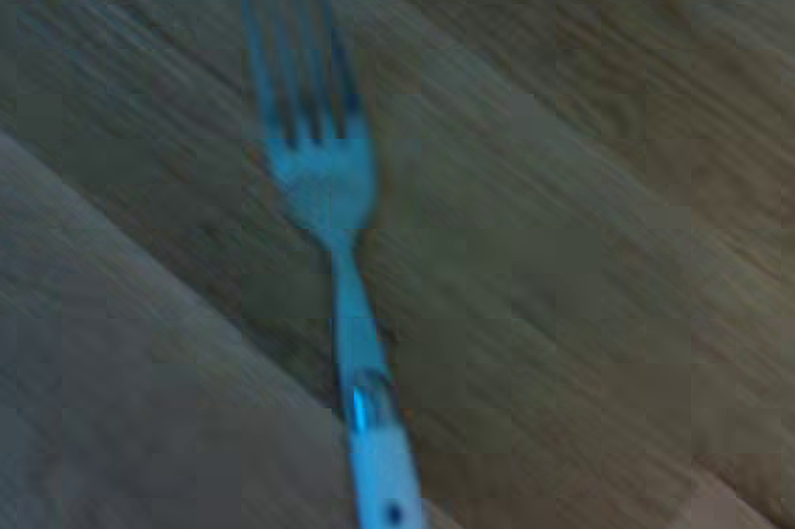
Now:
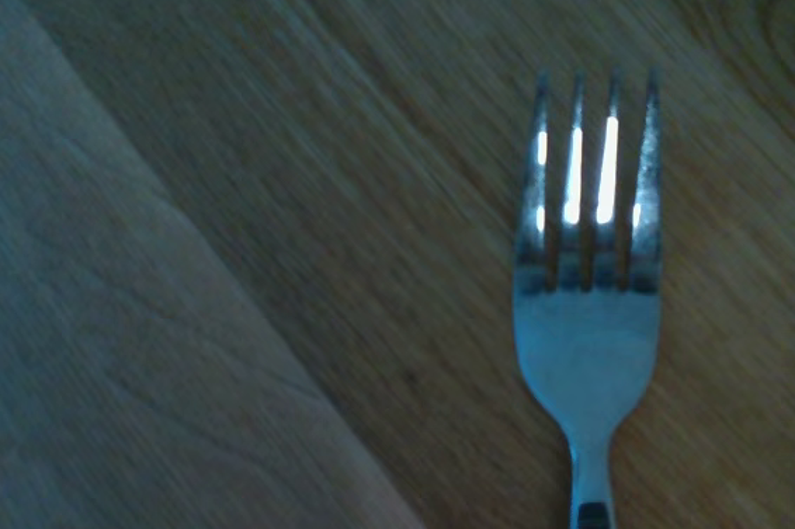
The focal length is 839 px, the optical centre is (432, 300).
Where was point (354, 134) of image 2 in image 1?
[129, 61]
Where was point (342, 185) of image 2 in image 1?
[126, 100]
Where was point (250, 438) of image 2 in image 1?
[88, 295]
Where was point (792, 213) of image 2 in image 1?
[452, 75]
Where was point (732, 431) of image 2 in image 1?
[436, 224]
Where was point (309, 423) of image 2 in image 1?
[132, 275]
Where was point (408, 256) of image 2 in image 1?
[187, 144]
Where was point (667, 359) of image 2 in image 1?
[386, 185]
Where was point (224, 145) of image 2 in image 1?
[26, 84]
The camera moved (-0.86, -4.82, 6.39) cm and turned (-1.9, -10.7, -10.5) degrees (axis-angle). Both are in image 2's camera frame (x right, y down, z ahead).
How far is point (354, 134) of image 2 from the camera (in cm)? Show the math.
In image 1: (129, 61)
Lens distortion: small
Corrected for the turn = (129, 61) rotated by (1.9, 10.7, 10.5) degrees = (342, 6)
Shift in y = 6 − 134 = -128 px
Pixels from centre = 6 − 300 = -294 px
Depth = (focal length × move down − pixels from centre × move ahead) / shift = (839 × (-4.82) − (-294) × 6.39) / (-128) = (-4043.98 − (-1878.66)) / (-128) = -2165.32 / (-128) = 16.9 cm
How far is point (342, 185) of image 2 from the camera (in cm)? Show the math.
In image 1: (126, 100)
Lens distortion: small
Corrected for the turn = (126, 100) rotated by (1.9, 10.7, 10.5) degrees = (333, 43)
Shift in y = 43 − 185 = -142 px
Pixels from centre = 43 − 300 = -257 px
Depth = (focal length × move down − pixels from centre × move ahead) / shift = (839 × (-4.82) − (-257) × 6.39) / (-142) = (-4043.98 − (-1642.23)) / (-142) = -2401.75 / (-142) = 16.9 cm
